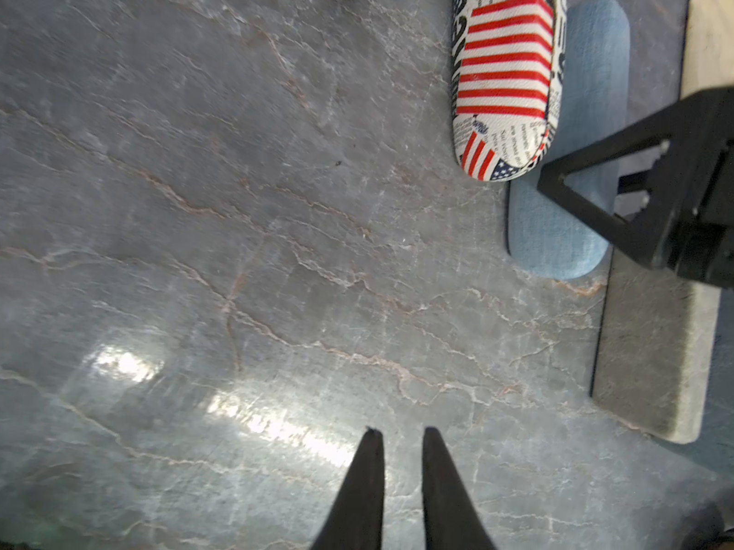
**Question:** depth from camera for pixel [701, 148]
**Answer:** 10.8 cm.

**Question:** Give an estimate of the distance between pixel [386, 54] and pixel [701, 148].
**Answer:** 15.9 cm.

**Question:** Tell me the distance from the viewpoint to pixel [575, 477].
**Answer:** 25.7 cm.

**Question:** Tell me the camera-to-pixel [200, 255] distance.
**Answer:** 15.8 cm.

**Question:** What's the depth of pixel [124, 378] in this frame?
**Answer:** 15.2 cm.

